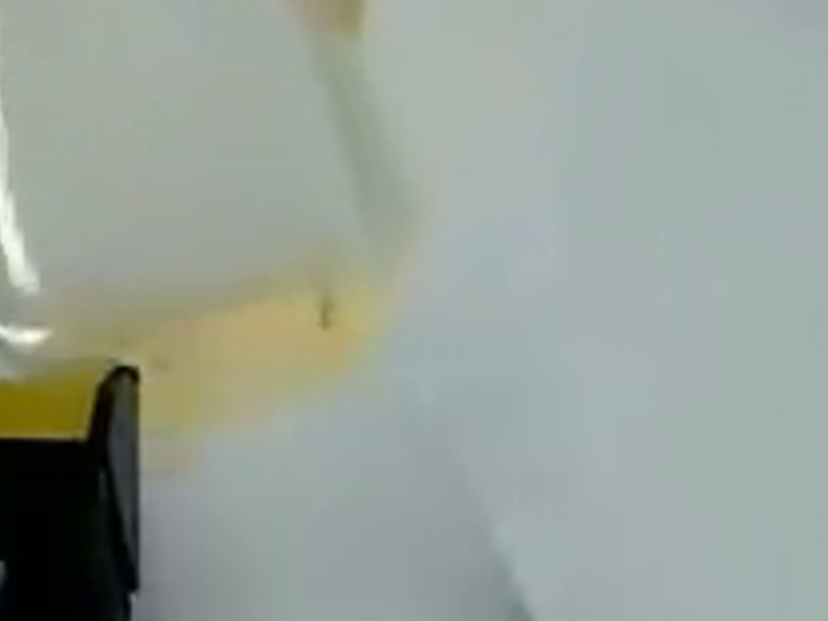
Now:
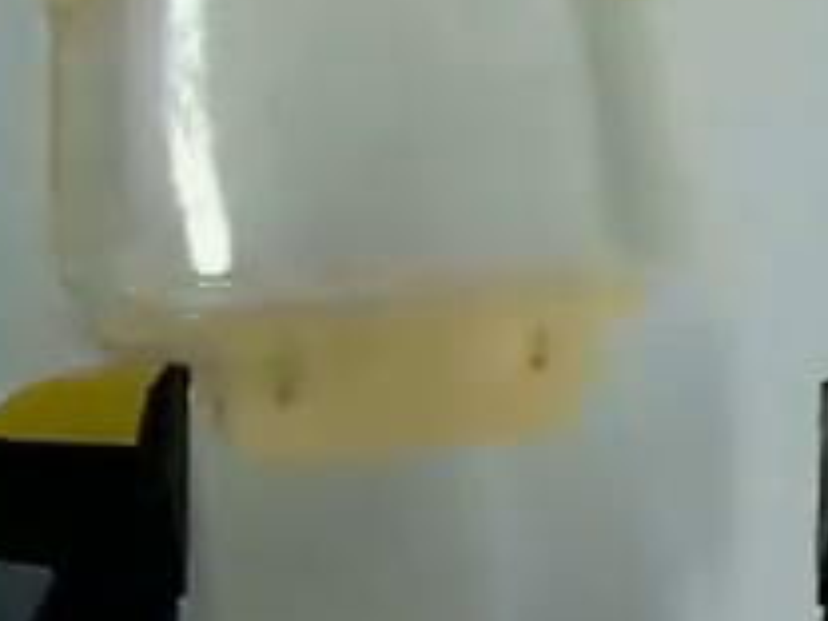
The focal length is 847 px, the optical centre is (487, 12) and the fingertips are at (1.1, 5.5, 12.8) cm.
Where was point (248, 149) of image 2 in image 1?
[54, 193]
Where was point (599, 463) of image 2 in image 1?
[392, 394]
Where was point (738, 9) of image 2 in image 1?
[441, 44]
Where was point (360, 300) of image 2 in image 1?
[167, 295]
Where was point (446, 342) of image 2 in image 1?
[254, 315]
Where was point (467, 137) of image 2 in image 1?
[231, 164]
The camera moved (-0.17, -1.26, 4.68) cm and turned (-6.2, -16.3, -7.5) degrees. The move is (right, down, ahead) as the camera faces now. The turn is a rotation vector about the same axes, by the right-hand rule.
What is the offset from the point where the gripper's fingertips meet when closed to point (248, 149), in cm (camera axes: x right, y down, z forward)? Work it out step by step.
Match in image 1: (54, 193)
Lens distortion: too large to triangulate
Estimated depth ≈ 13.8 cm
Right of the camera = (x - centre x) * depth / focal length = (248 - 487) * 13.8 / 847 = -3.9 cm
Down from the camera = (y - centre y) * depth / focal length = (149 - 12) * 13.8 / 847 = 2.2 cm
Offset = (right, down, depth) - fingertips = (-3.9, 2.2, 13.8) - (1.1, 5.5, 12.8) = (-5.0, -3.3, 1.0) cm
Between the fingers? no
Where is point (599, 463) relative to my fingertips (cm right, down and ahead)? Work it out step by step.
Match in image 1: (392, 394)
Lens distortion: too large to triangulate
Estimated depth ≈ 13.5 cm
Right of the camera ≈ 2.0 cm
Down from the camera ≈ 8.1 cm
Offset = (right, down, depth) - fingertips = (2.0, 8.1, 13.5) - (1.1, 5.5, 12.8) = (0.9, 2.6, 0.7) cm
Between the fingers? no
